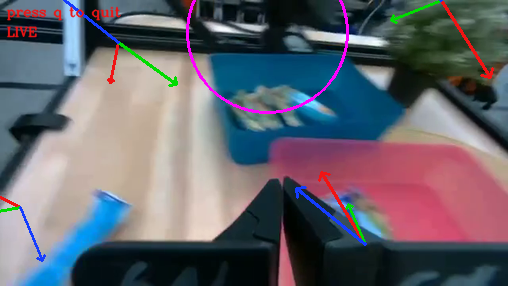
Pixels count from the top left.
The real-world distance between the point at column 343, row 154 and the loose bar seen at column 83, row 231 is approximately 0.279 metres.
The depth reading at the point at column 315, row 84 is 0.478 metres.
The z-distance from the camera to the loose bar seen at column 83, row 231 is 0.221 metres.
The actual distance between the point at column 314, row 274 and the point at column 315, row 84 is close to 0.450 metres.
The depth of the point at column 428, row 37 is 0.382 metres.
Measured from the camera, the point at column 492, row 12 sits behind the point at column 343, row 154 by 0.054 metres.
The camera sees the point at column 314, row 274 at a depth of 0.064 metres.
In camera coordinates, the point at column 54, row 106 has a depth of 0.366 metres.
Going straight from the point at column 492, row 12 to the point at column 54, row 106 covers 0.641 metres.
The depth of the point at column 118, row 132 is 0.349 metres.
